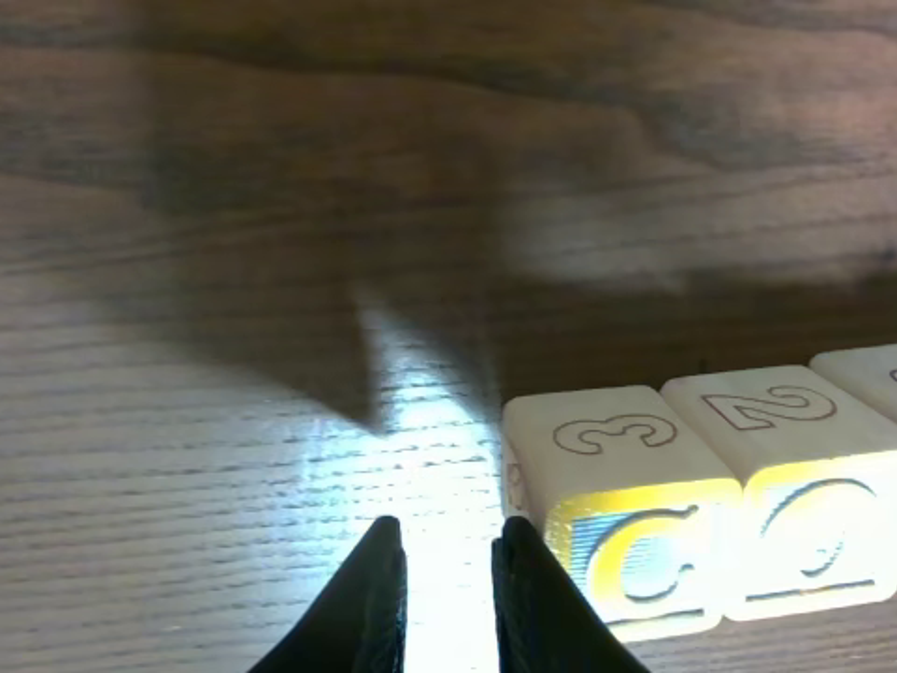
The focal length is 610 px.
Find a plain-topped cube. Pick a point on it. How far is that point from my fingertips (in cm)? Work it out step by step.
Where the fingertips would meet: pixel (439, 552), depth ~ 9.5 cm
Plain-topped cube: pixel (634, 492), depth ~ 8.5 cm
Ahead = object depth - fingertip depth = 8.5 - 9.5 = -1.0 cm
Right of the fingertips ~ 2.8 cm
Down from the fingertips ~ -1.2 cm
Straight-line distance = sqrt(ahead**2 + right**2 + down**2) = sqrt((-1.0)**2 + 2.8**2 + (-1.2)**2) = 3.2 cm
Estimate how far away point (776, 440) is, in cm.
9.3
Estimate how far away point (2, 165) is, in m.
0.089
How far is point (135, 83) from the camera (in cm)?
8.7
